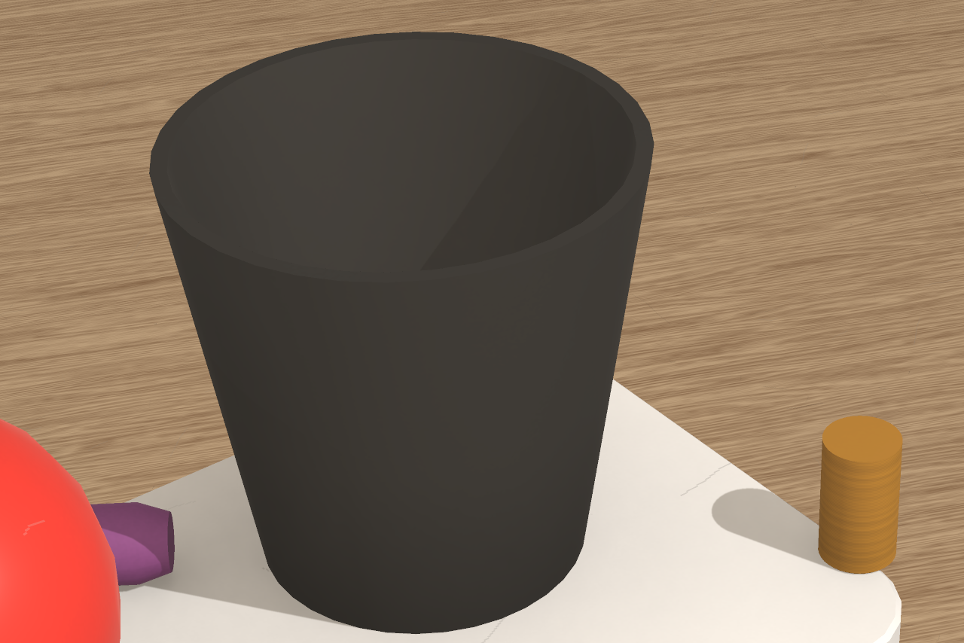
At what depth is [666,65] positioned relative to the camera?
3.24 metres

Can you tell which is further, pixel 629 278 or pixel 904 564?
pixel 904 564

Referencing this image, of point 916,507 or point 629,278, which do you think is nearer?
point 629,278

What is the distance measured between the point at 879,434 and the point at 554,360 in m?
0.07

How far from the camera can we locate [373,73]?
50.9 cm

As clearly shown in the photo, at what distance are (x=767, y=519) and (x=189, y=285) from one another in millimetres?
122

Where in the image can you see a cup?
[419,379]

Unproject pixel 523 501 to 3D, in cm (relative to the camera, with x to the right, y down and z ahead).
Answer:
(0.7, 3.1, 47.8)

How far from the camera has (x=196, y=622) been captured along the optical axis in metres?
0.50

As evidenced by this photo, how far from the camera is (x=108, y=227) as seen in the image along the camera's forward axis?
2975 mm

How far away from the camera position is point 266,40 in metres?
3.33

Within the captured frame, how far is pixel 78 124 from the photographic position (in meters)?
3.17

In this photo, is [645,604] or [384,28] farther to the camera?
[384,28]

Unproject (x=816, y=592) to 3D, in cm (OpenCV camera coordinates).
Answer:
(6.0, 4.9, 49.9)

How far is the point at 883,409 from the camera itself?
2.64 metres

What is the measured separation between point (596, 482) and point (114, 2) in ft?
9.74

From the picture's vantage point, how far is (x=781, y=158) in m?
3.05

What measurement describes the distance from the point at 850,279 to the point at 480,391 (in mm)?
2411
